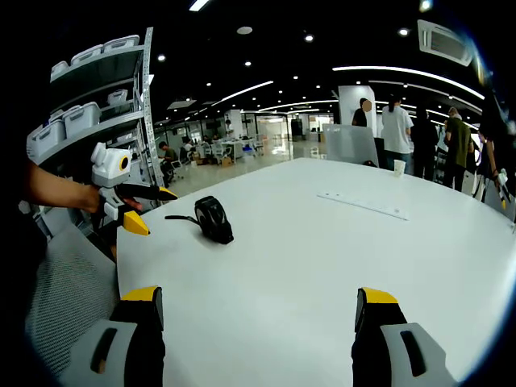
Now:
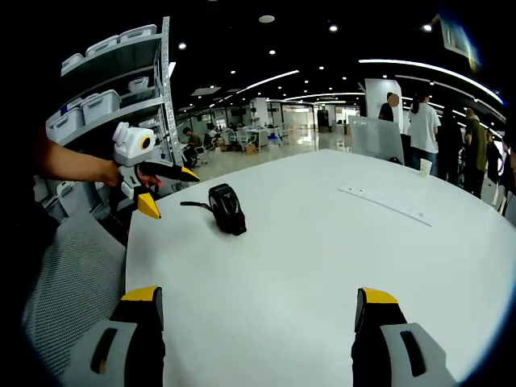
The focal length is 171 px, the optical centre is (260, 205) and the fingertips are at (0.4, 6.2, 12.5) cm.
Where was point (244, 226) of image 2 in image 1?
[231, 235]
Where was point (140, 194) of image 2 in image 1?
[126, 212]
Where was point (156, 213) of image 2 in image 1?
[145, 229]
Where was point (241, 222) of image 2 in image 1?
[228, 231]
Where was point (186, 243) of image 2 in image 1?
[176, 255]
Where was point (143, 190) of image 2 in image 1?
[128, 209]
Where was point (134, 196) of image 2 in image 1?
[118, 215]
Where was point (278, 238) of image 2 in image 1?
[265, 244]
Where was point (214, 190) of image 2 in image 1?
[201, 202]
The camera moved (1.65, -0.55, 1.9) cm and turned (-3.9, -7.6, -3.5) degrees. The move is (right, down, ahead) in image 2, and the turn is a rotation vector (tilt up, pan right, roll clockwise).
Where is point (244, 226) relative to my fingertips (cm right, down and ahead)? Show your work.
Same point in image 1: (231, 235)
Lens distortion: small
With the camera's turn undone = (231, 235) rotated by (3.9, 7.6, 3.5) degrees = (253, 222)
Shift in x = 253 - 244 = 9 px, too small to triangulate
Estimated depth ≈ 33.6 cm
Right of the camera = (x - centre x) × depth / focal length = (244 - 260) × 33.6 / 171 = -3.1 cm
Down from the camera = (y - centre y) × depth / focal length = (226 - 205) × 33.6 / 171 = 4.1 cm
Offset = (right, down, depth) - fingertips = (-3.1, 4.1, 33.6) - (0.4, 6.2, 12.5) = (-3.5, -2.1, 21.1) cm
Between the fingers? no
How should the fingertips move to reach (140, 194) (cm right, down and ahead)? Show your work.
Same point in image 1: (126, 212)
Lens distortion: too large to triangulate
Estimated depth ≈ 21.9 cm
Right of the camera ≈ -18.7 cm
Down from the camera ≈ -1.7 cm
Offset = (right, down, depth) - fingertips = (-18.7, -1.7, 21.9) - (0.4, 6.2, 12.5) = (-19.1, -7.9, 9.4) cm
Between the fingers? no
